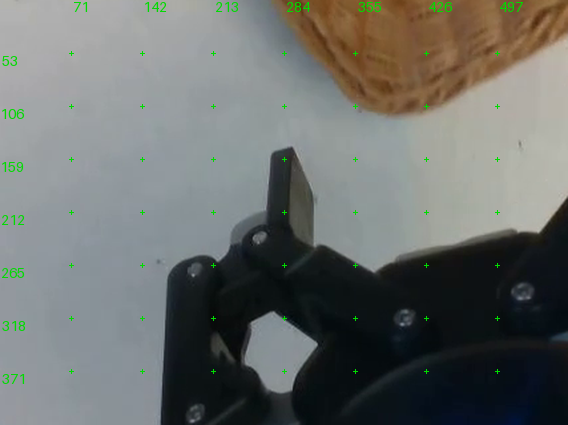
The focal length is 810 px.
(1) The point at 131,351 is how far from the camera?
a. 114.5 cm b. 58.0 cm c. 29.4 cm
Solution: b.
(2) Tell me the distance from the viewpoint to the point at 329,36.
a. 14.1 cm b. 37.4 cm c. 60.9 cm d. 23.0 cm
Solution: b.
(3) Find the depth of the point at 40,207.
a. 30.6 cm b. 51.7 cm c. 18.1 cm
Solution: b.
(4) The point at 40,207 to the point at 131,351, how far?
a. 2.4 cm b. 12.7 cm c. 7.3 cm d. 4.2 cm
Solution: b.
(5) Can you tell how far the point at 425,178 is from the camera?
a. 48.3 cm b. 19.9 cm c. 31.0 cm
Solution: a.
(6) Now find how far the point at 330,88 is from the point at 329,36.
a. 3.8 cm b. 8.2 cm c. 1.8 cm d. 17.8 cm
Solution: b.
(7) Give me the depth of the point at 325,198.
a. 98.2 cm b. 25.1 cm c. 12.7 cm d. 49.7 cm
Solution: d.
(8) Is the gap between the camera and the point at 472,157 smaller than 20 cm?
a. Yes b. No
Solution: b.
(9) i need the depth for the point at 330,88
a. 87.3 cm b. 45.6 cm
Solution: b.
